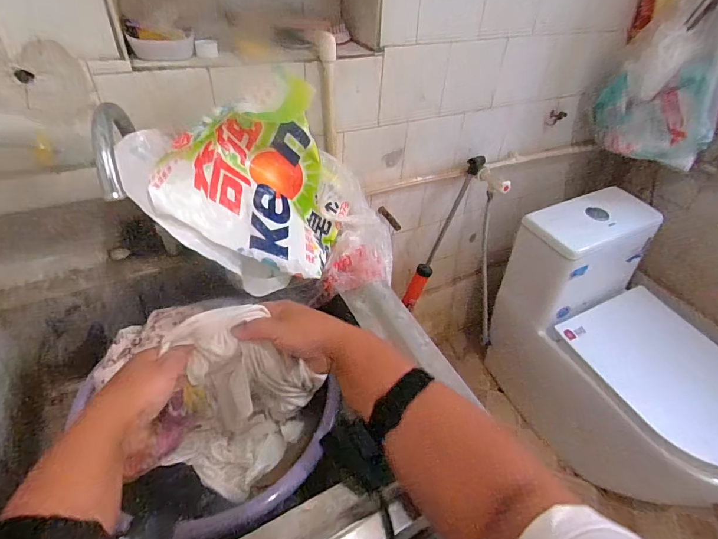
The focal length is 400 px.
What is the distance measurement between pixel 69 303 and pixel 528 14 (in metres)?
0.95

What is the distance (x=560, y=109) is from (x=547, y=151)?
4.54 inches

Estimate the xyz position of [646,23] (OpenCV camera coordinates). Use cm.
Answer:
(61.0, -52.2, 79.2)

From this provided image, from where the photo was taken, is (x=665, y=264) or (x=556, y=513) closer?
(x=556, y=513)

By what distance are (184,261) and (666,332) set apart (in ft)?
3.81

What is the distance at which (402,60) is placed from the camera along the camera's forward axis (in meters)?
0.73

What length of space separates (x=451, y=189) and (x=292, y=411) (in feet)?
2.19

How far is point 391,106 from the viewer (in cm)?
78.3

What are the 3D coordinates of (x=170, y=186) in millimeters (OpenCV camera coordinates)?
(-241, -108, 529)

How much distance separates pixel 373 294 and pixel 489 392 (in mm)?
934

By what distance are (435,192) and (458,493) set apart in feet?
2.41

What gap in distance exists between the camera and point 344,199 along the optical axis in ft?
2.28

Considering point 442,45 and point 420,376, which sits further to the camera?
point 442,45

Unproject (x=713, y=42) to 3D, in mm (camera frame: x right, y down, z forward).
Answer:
(682, -435, 712)

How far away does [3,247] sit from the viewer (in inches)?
23.64

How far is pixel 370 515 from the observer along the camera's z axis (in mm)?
410

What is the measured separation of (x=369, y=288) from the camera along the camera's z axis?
0.63 metres

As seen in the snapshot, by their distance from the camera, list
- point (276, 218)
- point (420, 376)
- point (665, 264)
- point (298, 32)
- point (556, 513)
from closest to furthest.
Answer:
1. point (556, 513)
2. point (420, 376)
3. point (276, 218)
4. point (298, 32)
5. point (665, 264)

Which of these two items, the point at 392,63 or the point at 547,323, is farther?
the point at 547,323

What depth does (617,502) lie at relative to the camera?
1.14 m

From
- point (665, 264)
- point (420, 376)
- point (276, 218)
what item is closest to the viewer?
point (420, 376)

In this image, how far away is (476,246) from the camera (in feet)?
3.93

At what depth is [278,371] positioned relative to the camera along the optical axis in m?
0.49
